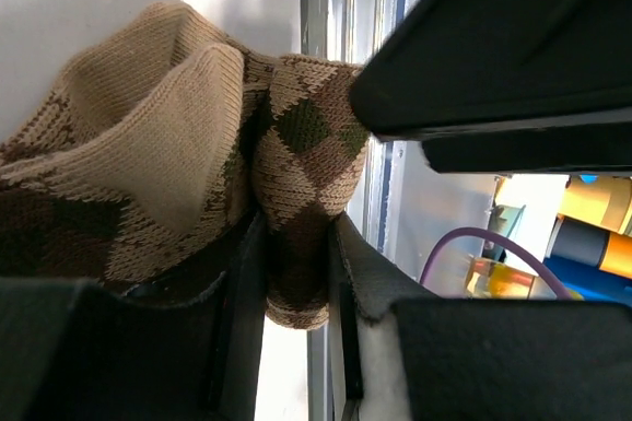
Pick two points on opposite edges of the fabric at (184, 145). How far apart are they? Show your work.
Physical size: about 8.4 cm
Endpoints: (0, 145), (363, 145)
Apparent size = 363 - 0 = 363 px
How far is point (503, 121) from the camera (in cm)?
7.9
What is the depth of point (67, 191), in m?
0.08
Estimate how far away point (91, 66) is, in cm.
8.9
